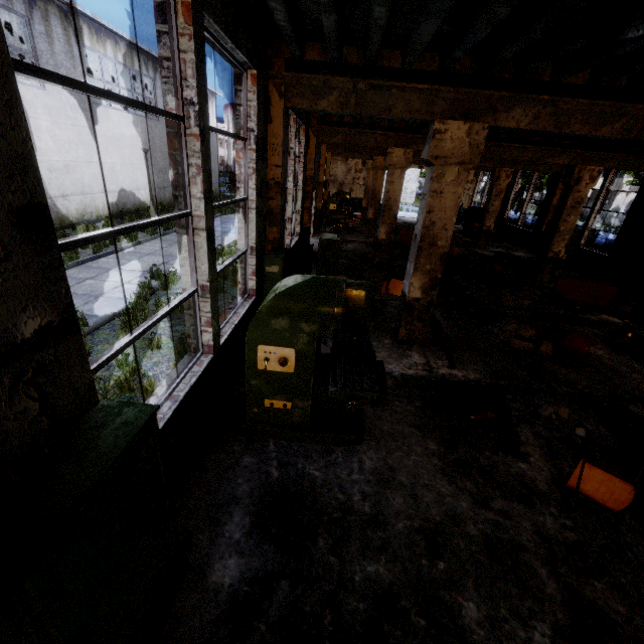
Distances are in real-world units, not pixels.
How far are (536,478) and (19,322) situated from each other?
16.2 feet

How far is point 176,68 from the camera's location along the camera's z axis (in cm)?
260

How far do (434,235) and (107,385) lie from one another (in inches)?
219

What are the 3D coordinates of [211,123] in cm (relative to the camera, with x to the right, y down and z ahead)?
(-903, -1628, 2638)

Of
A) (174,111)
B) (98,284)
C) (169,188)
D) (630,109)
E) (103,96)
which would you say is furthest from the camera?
(169,188)

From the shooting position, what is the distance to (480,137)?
4988 millimetres

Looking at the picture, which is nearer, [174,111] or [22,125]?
[22,125]

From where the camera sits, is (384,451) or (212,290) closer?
(212,290)

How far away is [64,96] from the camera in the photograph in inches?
500

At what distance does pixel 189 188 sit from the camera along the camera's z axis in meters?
3.00

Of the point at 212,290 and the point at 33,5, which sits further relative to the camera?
the point at 33,5

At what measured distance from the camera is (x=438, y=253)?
18.9ft

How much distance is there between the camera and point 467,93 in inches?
186

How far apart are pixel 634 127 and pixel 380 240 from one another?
7222mm

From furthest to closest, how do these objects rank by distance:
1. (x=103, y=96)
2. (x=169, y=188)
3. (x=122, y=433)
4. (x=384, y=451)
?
(x=169, y=188) > (x=384, y=451) > (x=103, y=96) > (x=122, y=433)

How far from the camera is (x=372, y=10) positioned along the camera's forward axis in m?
3.20

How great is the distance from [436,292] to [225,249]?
9.34m

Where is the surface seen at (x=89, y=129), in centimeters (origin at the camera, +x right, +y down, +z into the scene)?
(-1016, -841, 1405)

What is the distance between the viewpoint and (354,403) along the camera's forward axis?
3.18 m

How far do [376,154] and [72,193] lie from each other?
44.9ft

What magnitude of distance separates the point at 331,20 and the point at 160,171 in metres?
20.2

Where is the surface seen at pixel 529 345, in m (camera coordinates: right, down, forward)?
(4.41, 0.50, 6.84)

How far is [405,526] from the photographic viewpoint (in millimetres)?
3160
